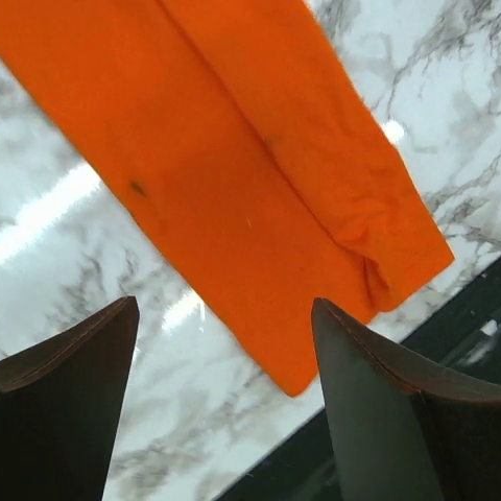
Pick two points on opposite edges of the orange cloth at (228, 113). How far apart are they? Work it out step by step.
Physical span ~ 19.4 cm
Opposite edges: (122, 201), (323, 35)
Span in the image = sqrt((323 - 122)**2 + (201 - 35)**2) = 261 px
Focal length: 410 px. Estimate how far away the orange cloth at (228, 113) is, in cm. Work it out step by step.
Distance from the camera = focal length * physical span / span in the image = 410 * 19.4 / 261 = 30.5 cm
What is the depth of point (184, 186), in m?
0.301
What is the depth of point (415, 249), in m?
0.352
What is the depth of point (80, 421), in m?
0.097
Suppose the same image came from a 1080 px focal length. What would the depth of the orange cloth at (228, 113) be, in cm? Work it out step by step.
Distance from the camera = focal length * physical span / span in the image = 1080 * 19.4 / 261 = 80.3 cm
